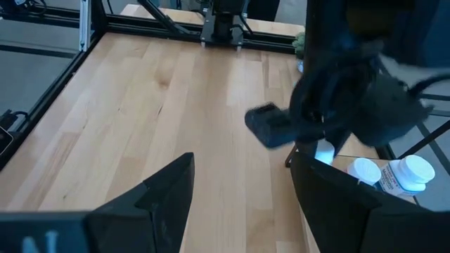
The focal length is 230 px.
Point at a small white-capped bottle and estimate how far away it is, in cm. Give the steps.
Location: (408, 172)
Edge pixels: (402, 160), (412, 195)
Apparent size = √((412 - 402)² + (195 - 160)²) = 36 px
Physical size ≈ 5.4 cm
Distance from the camera = focal length · physical size / apparent size = 230 · 5.4 / 36 = 34.5 cm
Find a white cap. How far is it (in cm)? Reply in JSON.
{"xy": [363, 169], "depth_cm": 31.2}
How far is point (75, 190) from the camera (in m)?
0.38
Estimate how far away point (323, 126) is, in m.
0.22
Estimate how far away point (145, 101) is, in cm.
52.0
